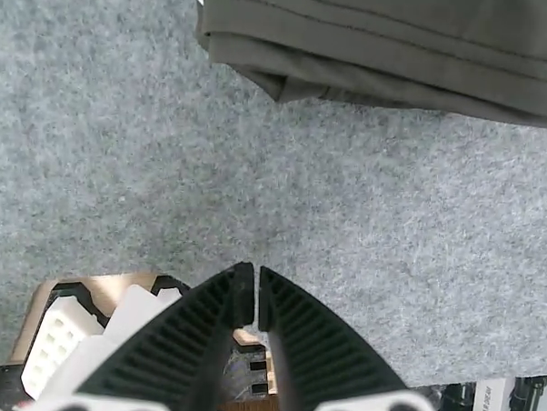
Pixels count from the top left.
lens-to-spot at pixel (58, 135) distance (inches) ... 8
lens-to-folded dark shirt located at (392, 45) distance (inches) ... 6
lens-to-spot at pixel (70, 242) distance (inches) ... 9
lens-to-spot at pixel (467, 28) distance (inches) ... 6
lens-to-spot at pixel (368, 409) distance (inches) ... 3
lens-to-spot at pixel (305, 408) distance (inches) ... 3
